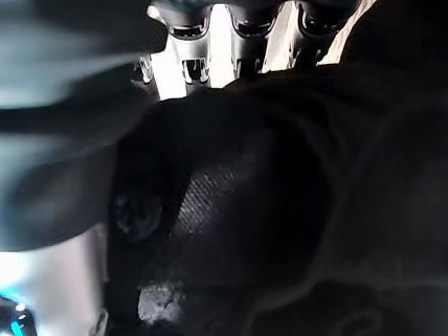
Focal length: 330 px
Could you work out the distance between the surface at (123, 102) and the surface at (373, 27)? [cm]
That's roughly 13.0 cm.
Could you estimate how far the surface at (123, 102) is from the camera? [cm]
I'd say 6.2 cm.
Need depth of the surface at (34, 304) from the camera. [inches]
That's 2.6 in.
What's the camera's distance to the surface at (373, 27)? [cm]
15.1 cm, roughly.
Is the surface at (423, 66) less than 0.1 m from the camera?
no
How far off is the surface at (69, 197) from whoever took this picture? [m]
Around 0.062 m.
